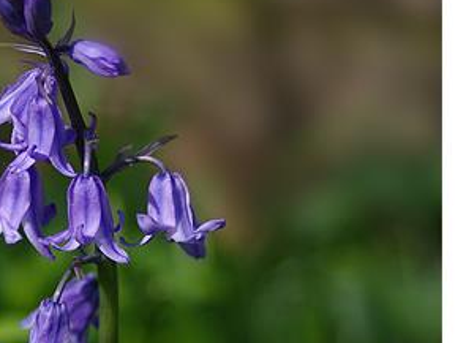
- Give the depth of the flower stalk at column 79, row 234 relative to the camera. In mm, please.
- 429 mm
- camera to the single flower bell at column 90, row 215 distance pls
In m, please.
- 0.430 m
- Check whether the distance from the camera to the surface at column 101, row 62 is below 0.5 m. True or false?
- true
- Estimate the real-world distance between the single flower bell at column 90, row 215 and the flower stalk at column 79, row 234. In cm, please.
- 0.5 cm
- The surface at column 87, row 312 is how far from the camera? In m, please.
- 0.456 m
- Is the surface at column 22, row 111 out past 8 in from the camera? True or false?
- true
